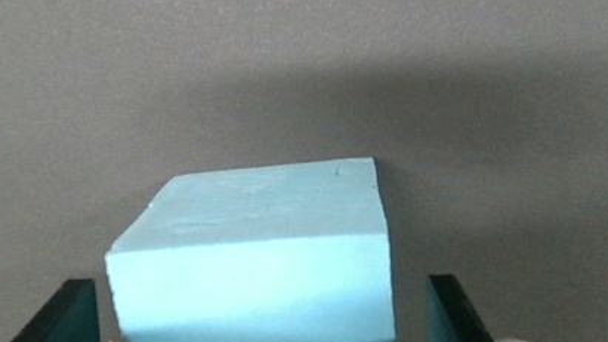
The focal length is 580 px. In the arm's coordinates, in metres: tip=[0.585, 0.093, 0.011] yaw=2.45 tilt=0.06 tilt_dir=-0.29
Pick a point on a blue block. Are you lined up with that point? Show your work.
Blue block: pixel (252, 273)
Where the gripper would land: (264, 315)
Gap right in the image ≈ 0.004 m
Gap up in the image ≈ 0.030 m
Image right, in the arm's axes = (cos(yaw), sin(yaw)) = (cos(2.45), sin(2.45)) = (-0.770, 0.638)
Image up, in the arm's axes = (-sin(yaw), cos(yaw)) = (-0.638, -0.770)
Move = gap right × image right + gap up × image up = 0.004 × (-0.770, 0.638) + 0.030 × (-0.638, -0.770) = (-0.022, -0.021) m
New position = tip + move = (0.585, 0.093) + (-0.022, -0.021) = (0.563, 0.072) m
Length of the move = √((-0.022)² + (-0.021)²) = 0.030 m
Lined up (within 0.02 m)? 0.030 ≥ 0.02, so no
